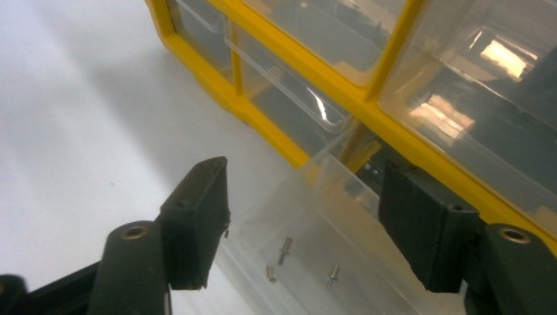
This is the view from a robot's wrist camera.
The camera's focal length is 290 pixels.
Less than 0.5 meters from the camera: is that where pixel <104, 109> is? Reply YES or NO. YES
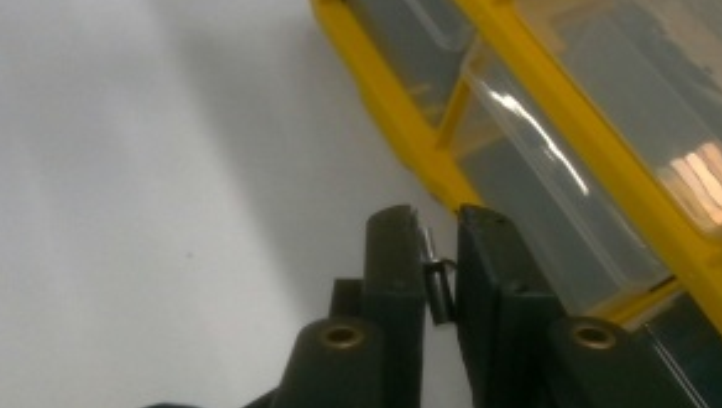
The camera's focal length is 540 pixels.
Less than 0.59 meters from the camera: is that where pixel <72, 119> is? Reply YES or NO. YES
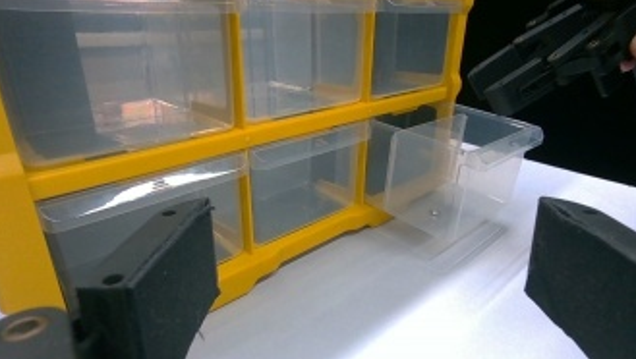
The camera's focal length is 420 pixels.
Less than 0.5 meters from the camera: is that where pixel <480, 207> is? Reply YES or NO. YES
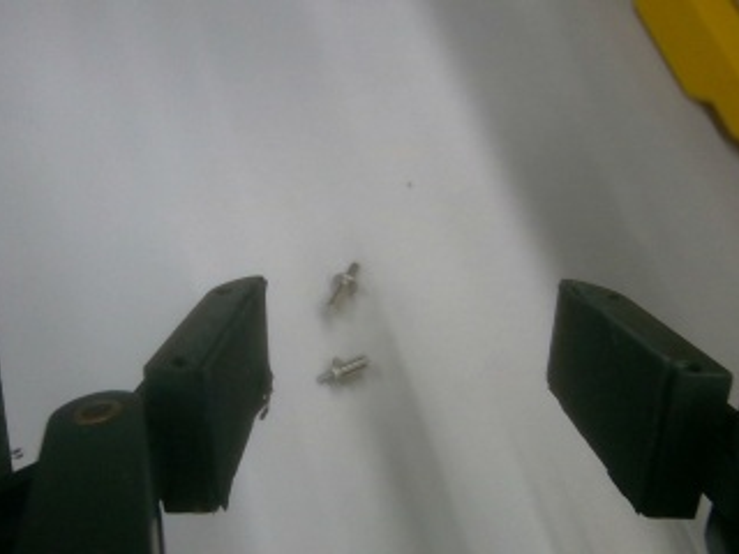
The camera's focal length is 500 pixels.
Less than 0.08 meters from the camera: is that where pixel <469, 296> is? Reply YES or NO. NO
